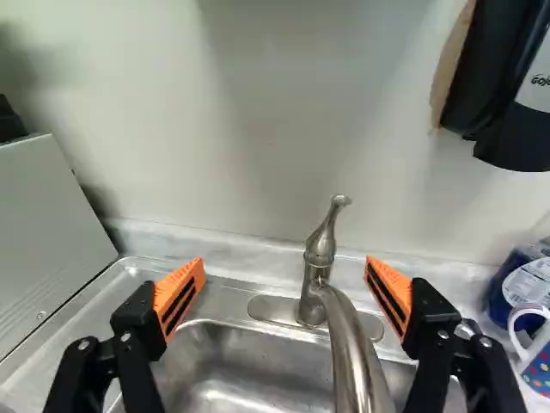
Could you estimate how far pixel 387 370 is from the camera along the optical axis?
1.145 feet

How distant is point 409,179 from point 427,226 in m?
0.105

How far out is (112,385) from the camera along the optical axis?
0.309 meters

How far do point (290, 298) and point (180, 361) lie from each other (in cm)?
24.5

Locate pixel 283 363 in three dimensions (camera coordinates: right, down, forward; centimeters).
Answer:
(0.1, 29.1, 40.6)

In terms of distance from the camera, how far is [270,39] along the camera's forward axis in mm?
275

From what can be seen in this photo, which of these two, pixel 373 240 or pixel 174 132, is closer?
pixel 174 132

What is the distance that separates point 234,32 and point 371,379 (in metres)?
0.417

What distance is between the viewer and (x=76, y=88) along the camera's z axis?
1.200 ft

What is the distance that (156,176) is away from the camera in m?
0.440

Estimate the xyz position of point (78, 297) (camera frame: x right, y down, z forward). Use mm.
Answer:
(-424, 169, 419)

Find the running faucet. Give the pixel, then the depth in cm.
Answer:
(351,353), 16.4 cm

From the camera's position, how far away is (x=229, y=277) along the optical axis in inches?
19.32

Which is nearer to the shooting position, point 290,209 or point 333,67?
point 333,67

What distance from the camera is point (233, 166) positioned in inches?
15.37

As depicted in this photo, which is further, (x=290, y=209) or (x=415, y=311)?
(x=290, y=209)

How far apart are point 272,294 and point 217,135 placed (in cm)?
34.2

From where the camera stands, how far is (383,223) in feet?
1.281
